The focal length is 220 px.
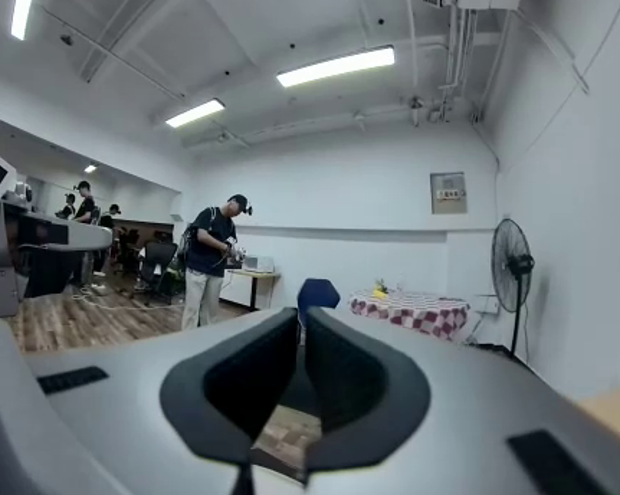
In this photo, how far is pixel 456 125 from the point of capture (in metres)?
2.359

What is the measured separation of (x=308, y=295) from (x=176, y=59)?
3.545 meters

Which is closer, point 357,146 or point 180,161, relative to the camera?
point 357,146

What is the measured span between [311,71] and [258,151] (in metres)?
2.245

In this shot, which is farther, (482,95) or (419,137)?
(419,137)

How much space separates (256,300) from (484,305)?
10.535ft

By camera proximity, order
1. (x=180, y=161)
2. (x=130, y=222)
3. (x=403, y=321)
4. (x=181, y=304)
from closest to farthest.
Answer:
(x=403, y=321)
(x=181, y=304)
(x=180, y=161)
(x=130, y=222)

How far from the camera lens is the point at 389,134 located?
9.008 ft

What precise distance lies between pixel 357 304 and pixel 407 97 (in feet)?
8.391

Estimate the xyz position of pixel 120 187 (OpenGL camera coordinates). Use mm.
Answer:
(-6882, 1854, -6075)

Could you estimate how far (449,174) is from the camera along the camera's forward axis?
242.8 centimetres

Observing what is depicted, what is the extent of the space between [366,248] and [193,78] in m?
3.583

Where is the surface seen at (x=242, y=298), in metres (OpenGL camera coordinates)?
(-1.158, -0.909, -3.720)

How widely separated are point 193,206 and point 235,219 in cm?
133.9

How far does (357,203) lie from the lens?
2916 millimetres

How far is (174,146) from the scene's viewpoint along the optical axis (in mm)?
3861

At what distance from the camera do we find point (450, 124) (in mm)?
2390

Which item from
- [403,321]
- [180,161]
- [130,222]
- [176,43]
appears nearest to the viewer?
[403,321]

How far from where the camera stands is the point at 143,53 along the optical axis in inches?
69.23

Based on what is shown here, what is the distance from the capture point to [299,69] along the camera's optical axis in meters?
1.643

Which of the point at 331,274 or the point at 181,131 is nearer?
the point at 331,274

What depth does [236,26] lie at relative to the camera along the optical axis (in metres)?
1.550

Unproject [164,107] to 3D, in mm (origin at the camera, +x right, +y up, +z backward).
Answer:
(-2684, 2456, -2944)
